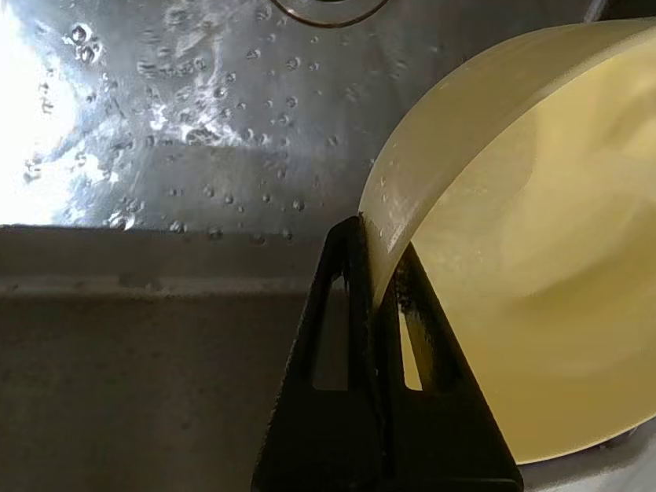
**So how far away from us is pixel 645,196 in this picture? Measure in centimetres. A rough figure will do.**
16 centimetres

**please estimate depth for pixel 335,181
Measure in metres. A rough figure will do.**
0.44 metres

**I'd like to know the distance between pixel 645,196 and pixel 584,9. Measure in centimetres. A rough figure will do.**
35 centimetres

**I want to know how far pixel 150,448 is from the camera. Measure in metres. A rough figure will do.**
0.27 metres

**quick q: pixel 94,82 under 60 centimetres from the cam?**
yes

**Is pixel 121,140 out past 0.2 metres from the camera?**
yes

